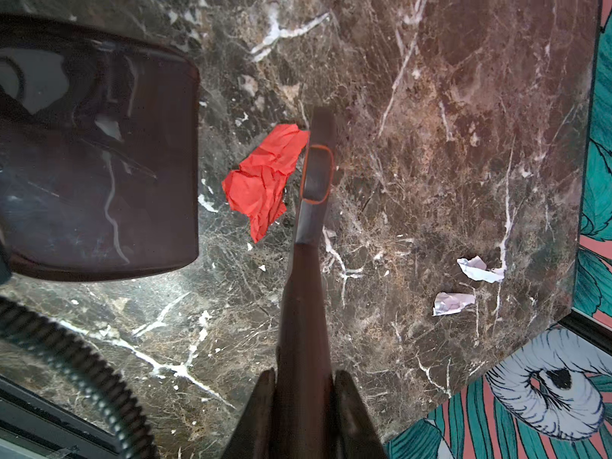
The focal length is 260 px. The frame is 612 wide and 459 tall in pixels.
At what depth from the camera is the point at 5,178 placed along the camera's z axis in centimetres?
16.9

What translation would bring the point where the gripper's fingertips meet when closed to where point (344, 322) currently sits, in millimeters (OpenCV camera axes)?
(54, 65, 252)

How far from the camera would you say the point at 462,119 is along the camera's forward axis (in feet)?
0.952

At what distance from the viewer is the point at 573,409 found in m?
0.473

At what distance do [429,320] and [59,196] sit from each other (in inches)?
17.91

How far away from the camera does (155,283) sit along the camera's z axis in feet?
0.819

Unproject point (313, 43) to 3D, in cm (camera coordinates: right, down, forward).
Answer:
(0.6, -14.5, 22.1)

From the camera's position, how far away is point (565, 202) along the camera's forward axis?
0.396m

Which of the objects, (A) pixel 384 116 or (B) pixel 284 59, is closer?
(B) pixel 284 59

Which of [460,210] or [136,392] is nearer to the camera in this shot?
[136,392]

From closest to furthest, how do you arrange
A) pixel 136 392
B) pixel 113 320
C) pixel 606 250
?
pixel 113 320 < pixel 136 392 < pixel 606 250

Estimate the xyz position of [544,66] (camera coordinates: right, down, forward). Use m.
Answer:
(0.266, -0.170, 0.299)

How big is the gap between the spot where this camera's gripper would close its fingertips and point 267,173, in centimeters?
17.8

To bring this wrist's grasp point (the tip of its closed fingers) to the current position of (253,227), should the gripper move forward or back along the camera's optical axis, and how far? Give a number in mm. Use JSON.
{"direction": "forward", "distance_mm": 154}

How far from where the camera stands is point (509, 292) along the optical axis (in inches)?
17.14

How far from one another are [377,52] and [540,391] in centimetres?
66.5

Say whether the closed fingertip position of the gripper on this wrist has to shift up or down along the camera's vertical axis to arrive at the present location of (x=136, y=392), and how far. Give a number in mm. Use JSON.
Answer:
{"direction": "down", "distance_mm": 121}

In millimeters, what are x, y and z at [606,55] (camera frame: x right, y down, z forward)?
(361, -197, 324)

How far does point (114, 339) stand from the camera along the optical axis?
25.7 centimetres

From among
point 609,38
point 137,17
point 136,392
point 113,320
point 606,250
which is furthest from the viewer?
point 606,250

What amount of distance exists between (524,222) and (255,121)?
40.3 cm

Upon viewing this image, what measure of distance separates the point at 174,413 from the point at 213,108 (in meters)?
0.335

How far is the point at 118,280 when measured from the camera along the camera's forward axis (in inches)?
8.86

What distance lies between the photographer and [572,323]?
0.555 meters

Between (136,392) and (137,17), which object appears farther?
(136,392)

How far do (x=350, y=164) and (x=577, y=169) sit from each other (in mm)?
359

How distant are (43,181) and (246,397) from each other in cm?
30.9
